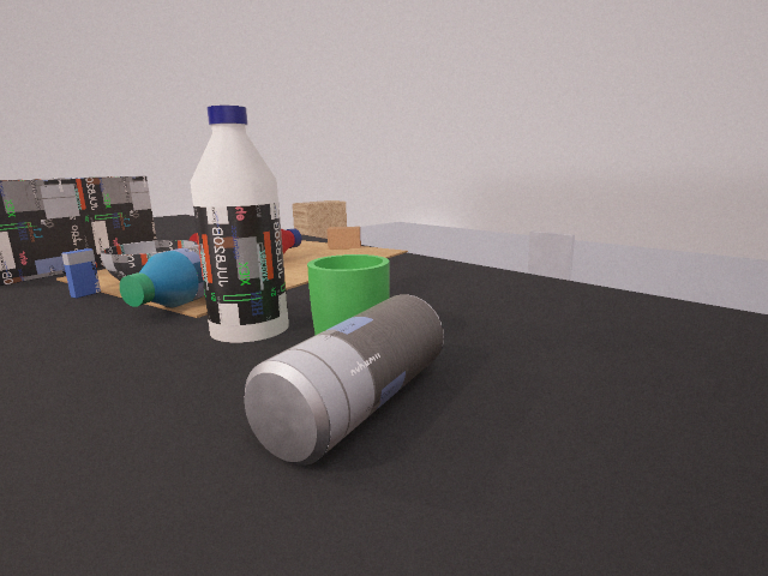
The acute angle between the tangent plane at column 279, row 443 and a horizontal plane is 90°.
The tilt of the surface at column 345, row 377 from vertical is 35°.
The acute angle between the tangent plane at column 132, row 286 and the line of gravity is 1°.
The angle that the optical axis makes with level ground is 15°.
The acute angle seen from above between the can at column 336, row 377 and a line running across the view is 59°.
